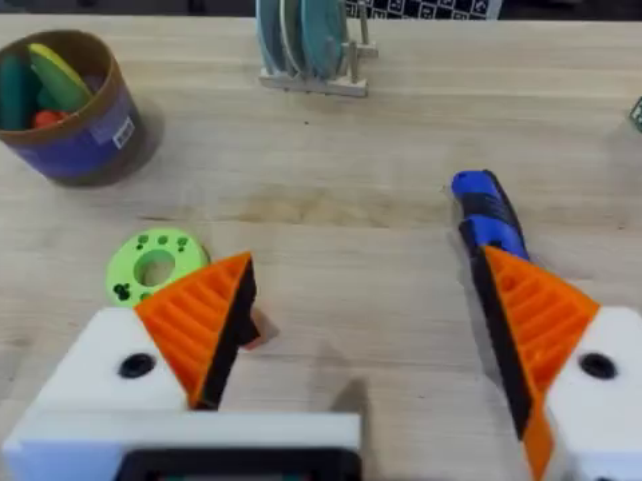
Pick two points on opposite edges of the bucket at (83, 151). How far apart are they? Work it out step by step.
Real span ≈ 15.9 cm
Opposite edges: (23, 38), (85, 185)
Apparent span = sqrt((85 - 23)^2 + (185 - 38)^2) = 160 px
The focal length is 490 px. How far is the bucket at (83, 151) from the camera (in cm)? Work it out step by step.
Distance from the camera = focal length * real span / apparent span = 490 * 15.9 / 160 = 48.7 cm
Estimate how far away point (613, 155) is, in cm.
51.5
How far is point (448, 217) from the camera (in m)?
0.486
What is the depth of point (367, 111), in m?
0.559
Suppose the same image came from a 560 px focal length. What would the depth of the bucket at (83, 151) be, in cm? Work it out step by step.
Distance from the camera = focal length * real span / apparent span = 560 * 15.9 / 160 = 55.6 cm
